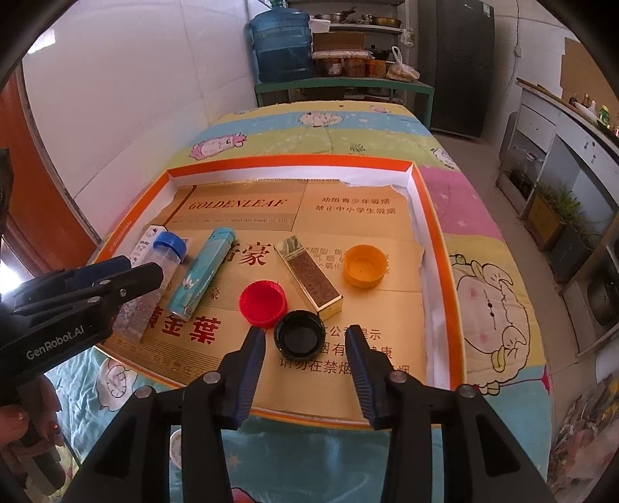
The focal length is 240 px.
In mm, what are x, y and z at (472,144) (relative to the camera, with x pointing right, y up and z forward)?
(1468, 1113, 1503)

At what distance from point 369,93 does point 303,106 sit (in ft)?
4.640

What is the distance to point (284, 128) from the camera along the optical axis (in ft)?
1.230

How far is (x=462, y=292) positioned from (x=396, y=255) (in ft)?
0.198

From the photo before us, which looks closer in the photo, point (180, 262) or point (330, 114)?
point (180, 262)

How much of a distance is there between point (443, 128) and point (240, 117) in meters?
1.947

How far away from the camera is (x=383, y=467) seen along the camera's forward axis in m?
0.091

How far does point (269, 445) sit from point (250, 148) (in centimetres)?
37.3

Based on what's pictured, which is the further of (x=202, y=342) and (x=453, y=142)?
(x=453, y=142)

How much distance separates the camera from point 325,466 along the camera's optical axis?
0.095 m

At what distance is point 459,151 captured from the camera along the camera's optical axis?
1409 mm

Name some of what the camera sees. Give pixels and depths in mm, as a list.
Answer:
- gold box (310, 277): 147 mm
- red cap (263, 302): 153 mm
- orange cap (366, 265): 163 mm
- cartoon-print quilt (484, 248): 175 mm
- orange-rimmed cardboard tray (435, 232): 151 mm
- black cap (299, 335): 138 mm

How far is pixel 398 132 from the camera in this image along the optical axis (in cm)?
34.0

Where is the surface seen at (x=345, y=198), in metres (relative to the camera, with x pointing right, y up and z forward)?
(0.037, 0.071, 0.224)

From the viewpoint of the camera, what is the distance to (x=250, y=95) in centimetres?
77.5

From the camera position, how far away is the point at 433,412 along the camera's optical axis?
62 millimetres

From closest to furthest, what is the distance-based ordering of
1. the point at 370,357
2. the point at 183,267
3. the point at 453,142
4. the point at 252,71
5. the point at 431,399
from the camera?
the point at 431,399 → the point at 370,357 → the point at 183,267 → the point at 252,71 → the point at 453,142

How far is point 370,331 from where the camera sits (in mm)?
142
